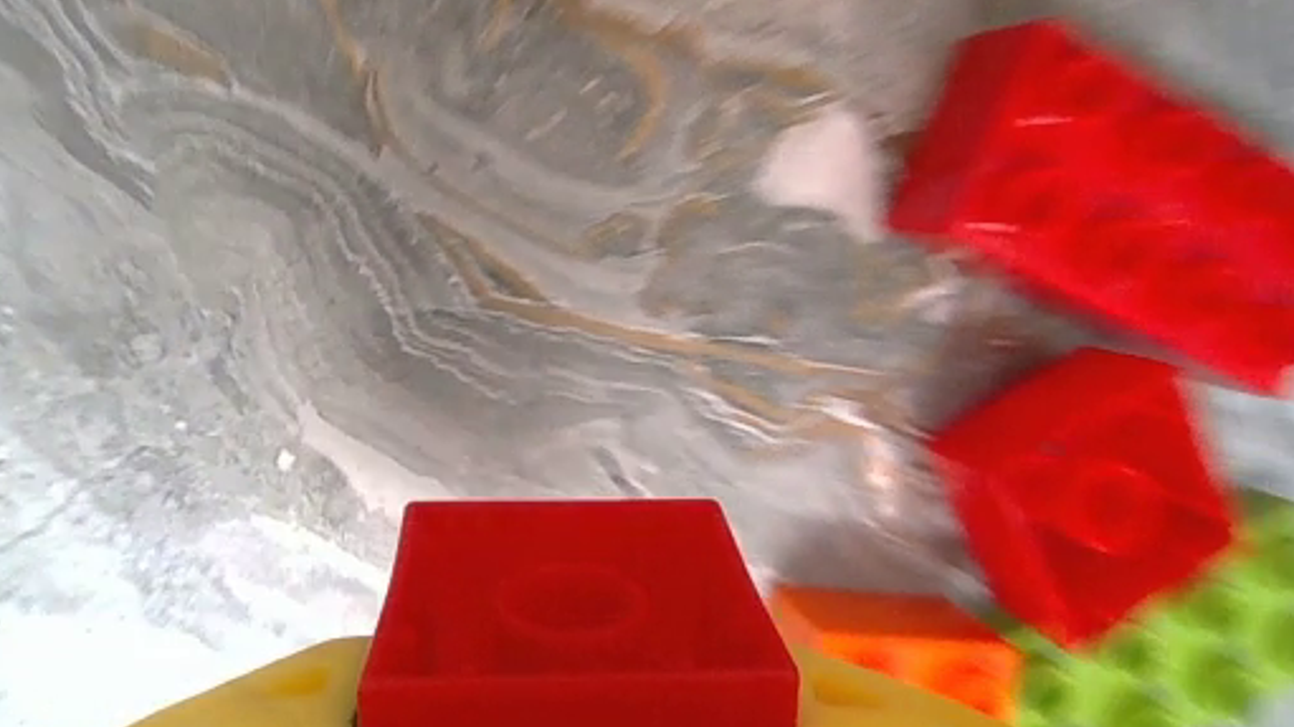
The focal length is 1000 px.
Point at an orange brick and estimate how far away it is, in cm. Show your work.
Location: (920, 639)
Endpoints: (778, 588), (1016, 675)
Size in the image = √((1016 − 778)² + (675 − 588)²) = 253 px
Real size ≈ 3.6 cm
Depth = focal length × real size / size in the image = 1000 × 3.6 / 253 = 14.2 cm
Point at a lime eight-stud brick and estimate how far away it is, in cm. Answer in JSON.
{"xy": [1193, 664], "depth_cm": 16.1}
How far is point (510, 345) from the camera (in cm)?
14.3
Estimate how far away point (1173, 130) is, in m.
0.136
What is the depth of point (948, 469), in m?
0.149
